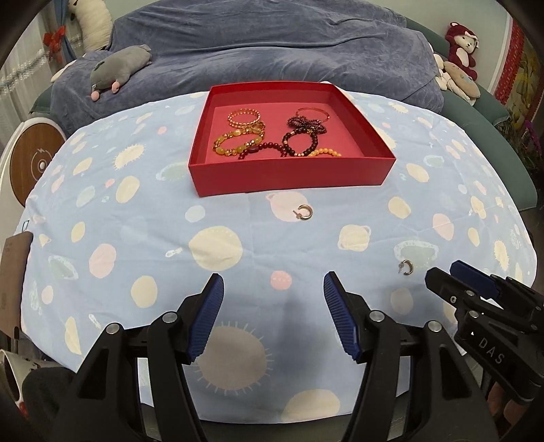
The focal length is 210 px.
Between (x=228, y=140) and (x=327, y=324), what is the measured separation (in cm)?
27.6

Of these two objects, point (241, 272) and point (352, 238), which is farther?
point (352, 238)

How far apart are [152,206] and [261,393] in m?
0.232

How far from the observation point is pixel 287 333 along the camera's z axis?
160 mm

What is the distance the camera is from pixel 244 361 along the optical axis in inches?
5.72

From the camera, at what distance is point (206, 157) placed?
273 millimetres

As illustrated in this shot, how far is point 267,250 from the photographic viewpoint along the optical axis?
0.203 meters

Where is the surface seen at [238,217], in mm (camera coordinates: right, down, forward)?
(-36, -3, 222)

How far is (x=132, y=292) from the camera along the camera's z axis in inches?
6.66

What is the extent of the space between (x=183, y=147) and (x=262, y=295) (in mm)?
248

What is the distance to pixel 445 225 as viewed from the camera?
225mm

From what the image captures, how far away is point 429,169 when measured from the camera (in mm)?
289

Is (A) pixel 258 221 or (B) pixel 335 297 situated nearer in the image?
(B) pixel 335 297

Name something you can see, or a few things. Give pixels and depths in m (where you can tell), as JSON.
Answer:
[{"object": "red box", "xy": [289, 172], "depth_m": 0.220}, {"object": "grey plush toy", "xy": [119, 66]}, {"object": "blue-covered bed", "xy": [272, 51], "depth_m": 0.785}, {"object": "round wooden disc", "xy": [34, 163]}]

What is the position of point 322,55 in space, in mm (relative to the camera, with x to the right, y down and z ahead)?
(268, -886, 837)

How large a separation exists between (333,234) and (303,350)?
0.396ft

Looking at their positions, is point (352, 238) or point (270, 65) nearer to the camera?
point (352, 238)

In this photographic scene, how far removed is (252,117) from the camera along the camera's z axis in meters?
0.337
